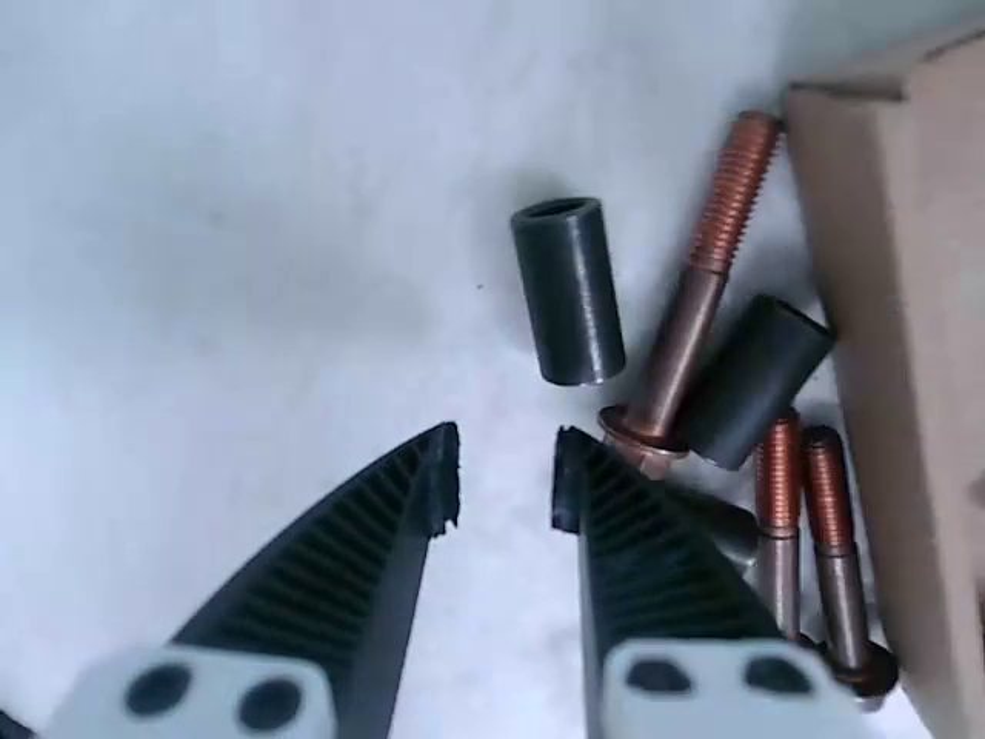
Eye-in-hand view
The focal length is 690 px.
- what length is the loose black sleeve
- 0.037 m
- Teleop here, how wide is the loose black sleeve so I can set the jaws?
- 0.017 m
- distance from the loose black sleeve at (567, 291) to the copper bolt at (690, 300)?
- 0.028 m
